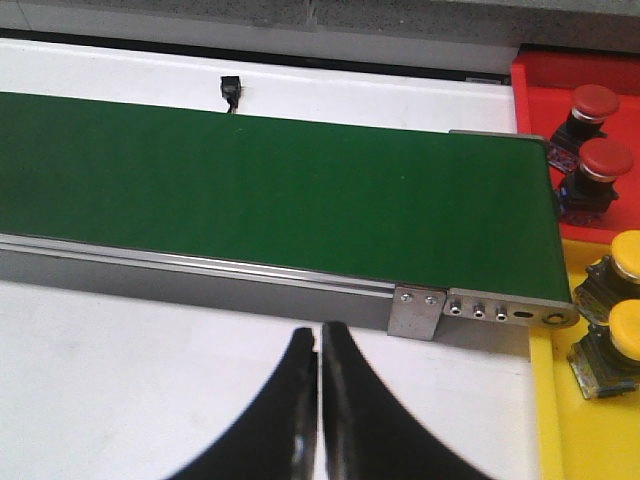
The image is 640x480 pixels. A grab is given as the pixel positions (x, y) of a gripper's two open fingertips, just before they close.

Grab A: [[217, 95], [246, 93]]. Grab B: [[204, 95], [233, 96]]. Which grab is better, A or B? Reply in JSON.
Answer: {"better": "A", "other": "finger_hits_object"}

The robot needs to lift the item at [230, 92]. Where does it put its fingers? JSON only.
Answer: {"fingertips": [[212, 94], [250, 92]]}

